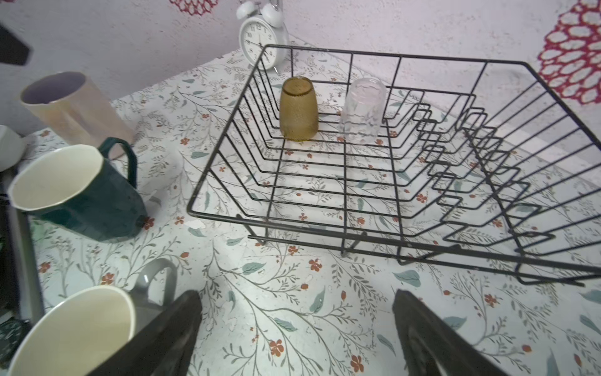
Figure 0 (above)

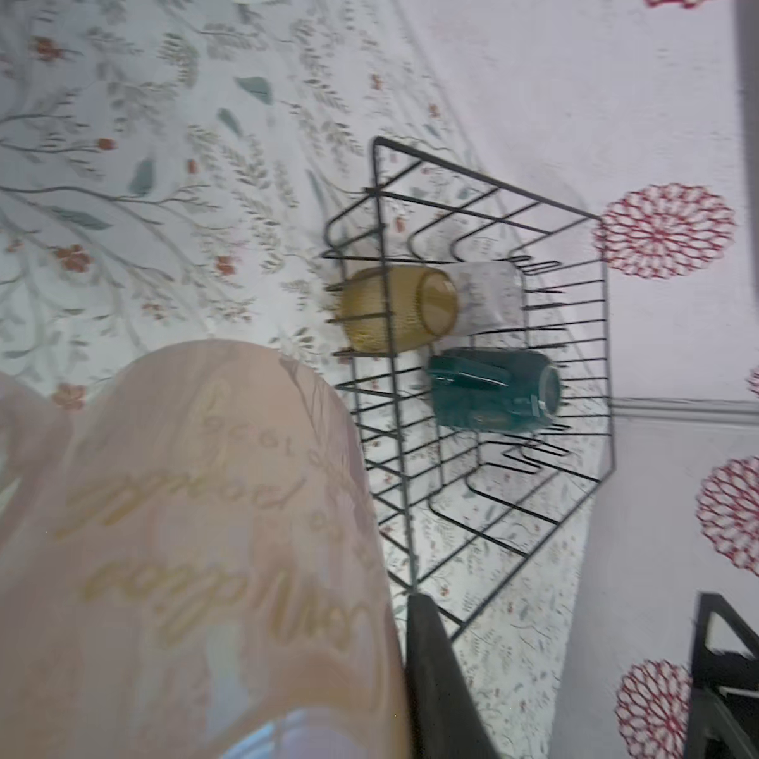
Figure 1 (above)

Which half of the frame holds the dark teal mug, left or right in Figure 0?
left
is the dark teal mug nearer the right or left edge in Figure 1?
right
